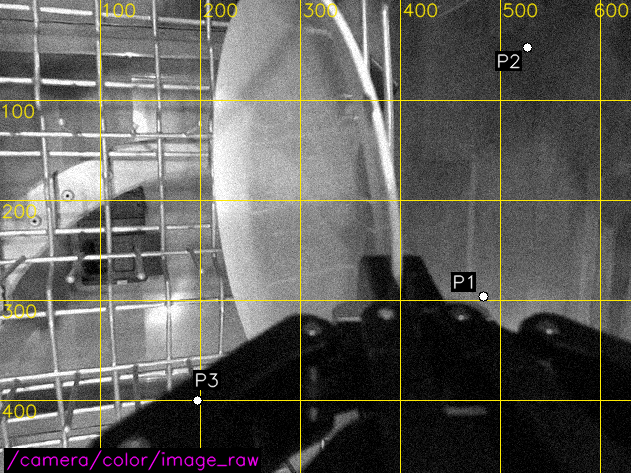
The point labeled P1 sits 1.198 m from the camera.
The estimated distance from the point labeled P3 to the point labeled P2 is 1.233 m.
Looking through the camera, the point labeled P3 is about 0.095 m away.
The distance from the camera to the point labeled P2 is 1.151 m.
